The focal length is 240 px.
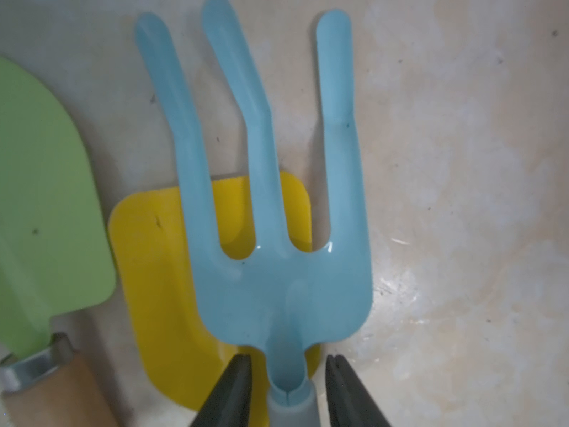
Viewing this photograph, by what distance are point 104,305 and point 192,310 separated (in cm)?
3.6

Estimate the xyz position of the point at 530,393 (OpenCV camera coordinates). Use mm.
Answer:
(109, 74, 103)

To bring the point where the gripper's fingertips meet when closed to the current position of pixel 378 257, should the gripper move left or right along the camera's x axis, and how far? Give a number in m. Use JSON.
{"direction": "right", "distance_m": 0.038}

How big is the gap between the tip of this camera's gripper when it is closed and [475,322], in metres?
0.081

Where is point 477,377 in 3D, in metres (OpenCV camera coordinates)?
(0.083, 0.066, 0.101)

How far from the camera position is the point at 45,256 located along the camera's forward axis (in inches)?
3.18

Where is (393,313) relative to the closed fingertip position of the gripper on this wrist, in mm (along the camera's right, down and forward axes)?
(45, -17, 2)

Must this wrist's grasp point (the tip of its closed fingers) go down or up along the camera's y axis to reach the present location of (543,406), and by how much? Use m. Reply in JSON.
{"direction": "down", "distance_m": 0.026}

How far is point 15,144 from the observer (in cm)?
8.0

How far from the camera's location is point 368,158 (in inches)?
3.50

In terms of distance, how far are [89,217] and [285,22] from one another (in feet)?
0.304

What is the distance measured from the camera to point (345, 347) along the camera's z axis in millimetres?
95

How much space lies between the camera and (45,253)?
0.081m

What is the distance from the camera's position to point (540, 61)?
8.9cm

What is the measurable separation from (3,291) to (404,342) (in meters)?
0.149

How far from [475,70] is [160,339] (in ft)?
0.473

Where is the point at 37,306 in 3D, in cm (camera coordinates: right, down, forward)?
(-8.6, 3.0, 8.0)

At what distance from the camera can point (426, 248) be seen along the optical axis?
0.307 feet

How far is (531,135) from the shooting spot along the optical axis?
0.091 m

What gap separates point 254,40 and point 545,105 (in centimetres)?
10.7

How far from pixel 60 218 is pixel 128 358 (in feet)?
0.181

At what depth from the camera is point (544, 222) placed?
9.5 cm
